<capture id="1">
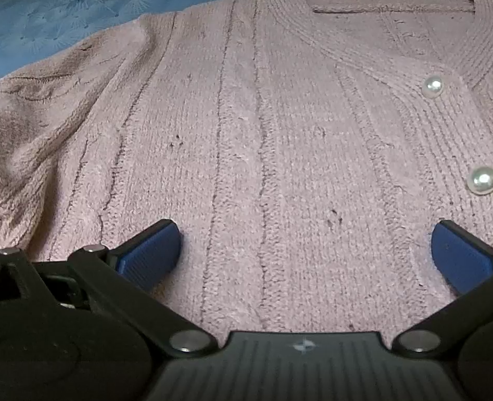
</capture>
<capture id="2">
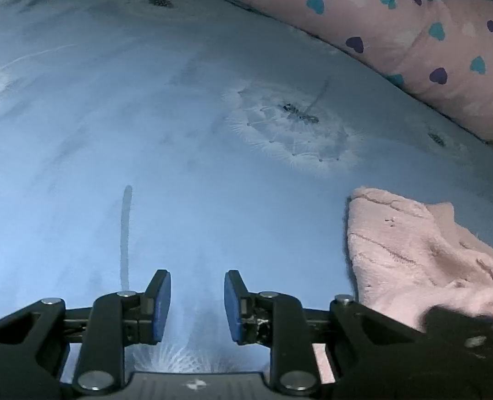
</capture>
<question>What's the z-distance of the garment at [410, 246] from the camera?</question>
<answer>about 248 mm</answer>
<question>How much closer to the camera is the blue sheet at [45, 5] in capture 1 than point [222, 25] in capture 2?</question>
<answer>208 mm</answer>
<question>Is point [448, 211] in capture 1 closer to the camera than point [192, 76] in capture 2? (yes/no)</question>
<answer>yes</answer>
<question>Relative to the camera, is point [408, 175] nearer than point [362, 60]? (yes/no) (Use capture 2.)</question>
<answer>yes</answer>
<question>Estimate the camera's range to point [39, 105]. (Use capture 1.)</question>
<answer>about 209 mm</answer>
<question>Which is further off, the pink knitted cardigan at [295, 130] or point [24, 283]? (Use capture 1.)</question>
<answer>the pink knitted cardigan at [295, 130]</answer>
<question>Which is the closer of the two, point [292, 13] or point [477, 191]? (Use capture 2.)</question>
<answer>point [477, 191]</answer>
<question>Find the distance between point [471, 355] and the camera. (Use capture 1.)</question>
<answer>about 53 mm</answer>
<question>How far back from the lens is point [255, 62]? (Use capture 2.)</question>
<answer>about 486 mm</answer>
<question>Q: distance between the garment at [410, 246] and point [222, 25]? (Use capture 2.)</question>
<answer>about 503 mm</answer>
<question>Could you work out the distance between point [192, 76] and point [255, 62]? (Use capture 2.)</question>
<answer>about 139 mm</answer>
